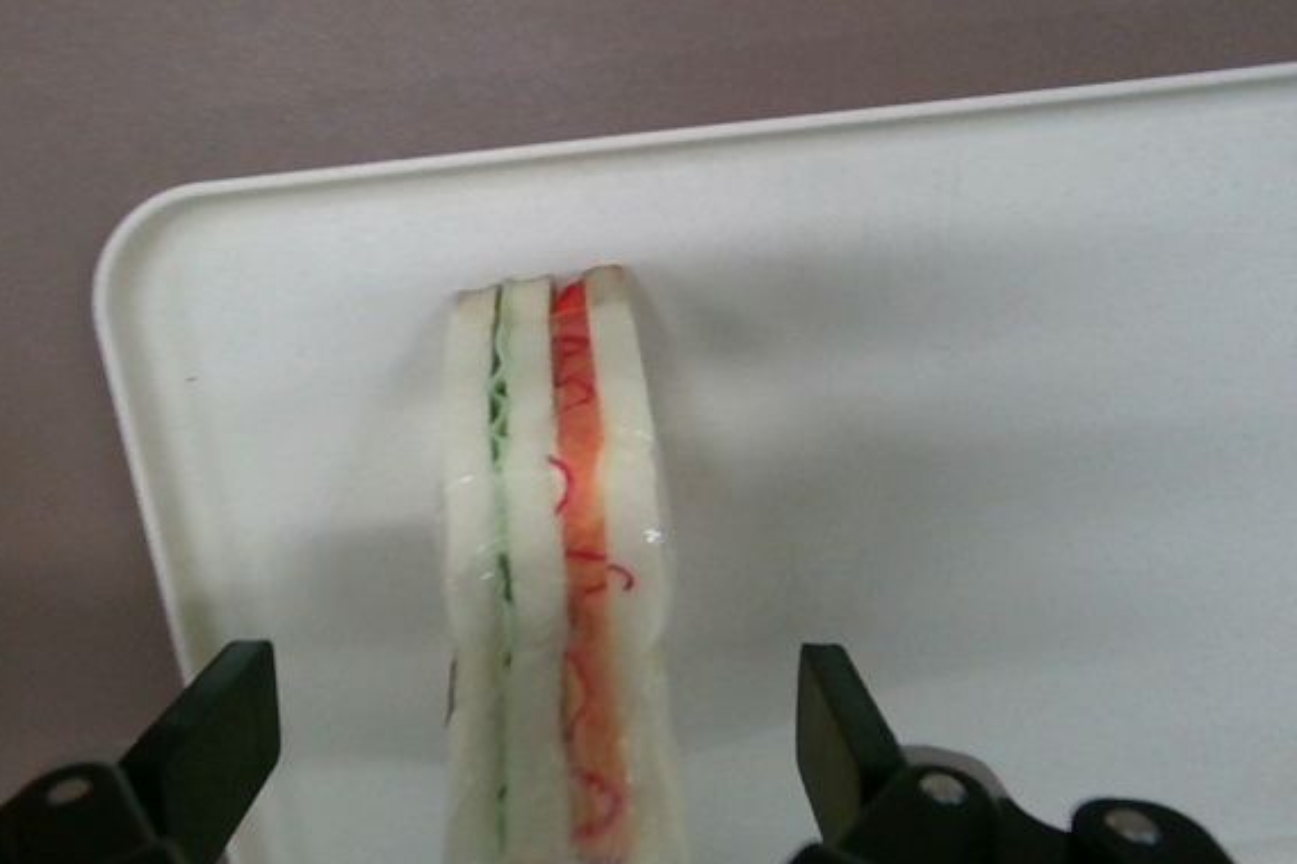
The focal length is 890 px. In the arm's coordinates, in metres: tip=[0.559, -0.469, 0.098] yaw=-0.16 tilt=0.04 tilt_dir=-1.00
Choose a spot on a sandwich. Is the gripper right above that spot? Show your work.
Sandwich: pixel (557, 589)
Where the gripper would land: (549, 595)
Offset right in the image: about 0.002 m
Offset up in the image: about 0.001 m
Image right, in the arm's axes = (cos(yaw), sin(yaw)) = (cos(-0.16), sin(-0.16)) = (0.987, -0.159)
Image up, in the arm's axes = (-sin(yaw), cos(yaw)) = (0.159, 0.987)
Move = offset right * image right + offset up * image up = 0.002 * (0.987, -0.159) + 0.001 * (0.159, 0.987) = (0.002, 0.001) m
New position = tip + move = (0.559, -0.469) + (0.002, 0.001) = (0.561, -0.468) m
Length of the move = sqrt(0.002^2 + 0.001^2) = 0.002 m
Lined up (within 0.02 m)? 0.002 < 0.02, so yes
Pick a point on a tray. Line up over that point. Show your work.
Tray: pixel (969, 384)
Where the gripper would land: (549, 595)
Offset right in the image: about 0.120 m
Offset up in the image: about 0.029 m
Image right, in the arm's axes = (cos(yaw), sin(yaw)) = (cos(-0.16), sin(-0.16)) = (0.987, -0.159)
Image up, in the arm's axes = (-sin(yaw), cos(yaw)) = (0.159, 0.987)
Move = offset right * image right + offset up * image up = 0.120 * (0.987, -0.159) + 0.029 * (0.159, 0.987) = (0.123, 0.010) m
New position = tip + move = (0.559, -0.469) + (0.123, 0.010) = (0.682, -0.459) m
Length of the move = sqrt(0.123^2 + 0.010^2) = 0.123 m
Already lined up (within 0.02 m)? 0.123 >= 0.02, so no
